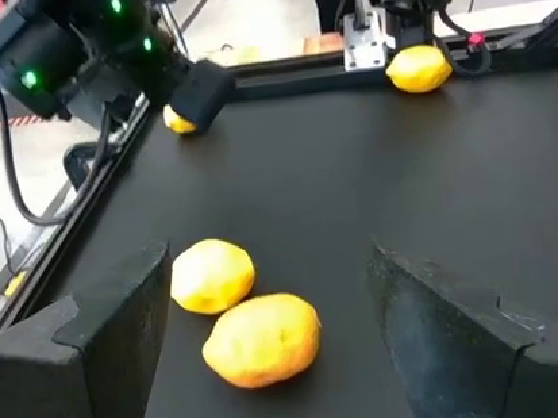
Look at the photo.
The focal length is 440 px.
Q: Which way should the lemon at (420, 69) be pushed to move it toward the middle of the photo, right or left?
A: left
Q: If a detector's box slid from the yellow fruit at (261, 346) onto the lemon by mistake, did it slide left or right?
A: right
Q: Suppose a laser rangefinder on the camera measures both. Which reflection returns later, the yellow fruit at (261, 346) or the lemon?
A: the lemon
Q: If the rule is 'grab the lemon unless it is farther from the camera than the yellow fruit at (261, 346)', should the lemon be grabbed?
A: no
